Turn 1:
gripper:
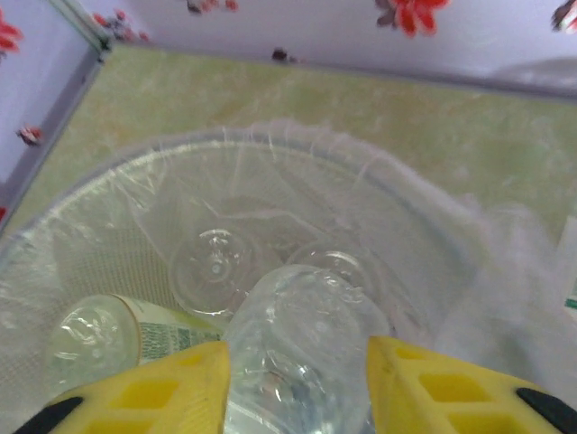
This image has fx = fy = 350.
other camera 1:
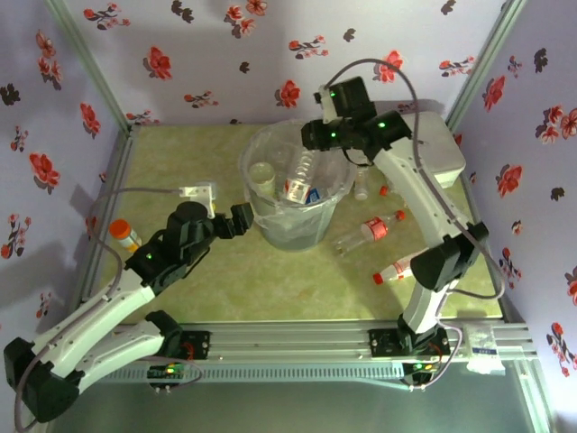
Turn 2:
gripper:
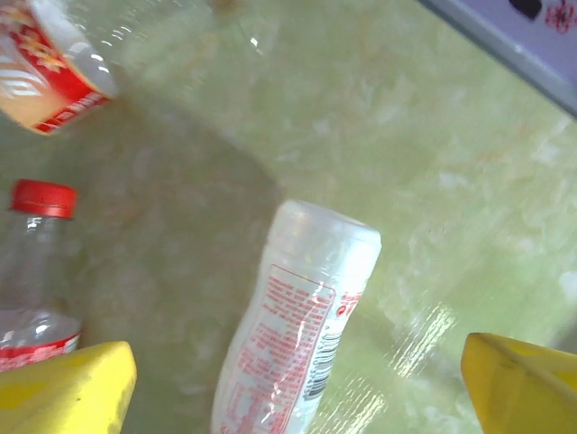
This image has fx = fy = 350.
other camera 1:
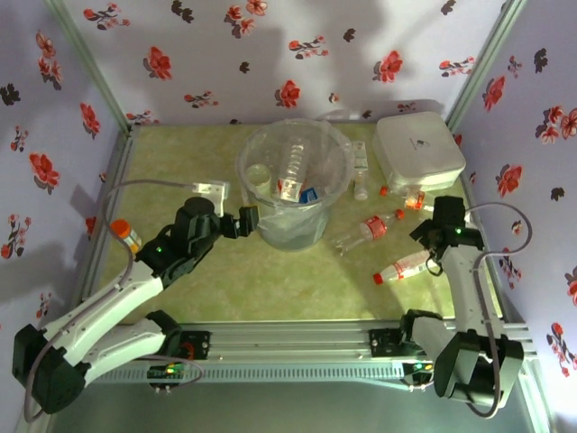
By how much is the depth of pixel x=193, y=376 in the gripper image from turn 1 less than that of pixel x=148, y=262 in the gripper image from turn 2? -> 155 mm
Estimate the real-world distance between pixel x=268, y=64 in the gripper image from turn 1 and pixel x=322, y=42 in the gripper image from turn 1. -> 91 mm
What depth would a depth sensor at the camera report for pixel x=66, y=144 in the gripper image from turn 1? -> 599 mm
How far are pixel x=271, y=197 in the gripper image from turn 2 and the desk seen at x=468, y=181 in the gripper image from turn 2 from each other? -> 123 mm
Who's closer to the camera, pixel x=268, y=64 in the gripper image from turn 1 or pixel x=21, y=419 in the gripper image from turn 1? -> pixel x=21, y=419 in the gripper image from turn 1
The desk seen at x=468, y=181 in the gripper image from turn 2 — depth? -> 216 mm
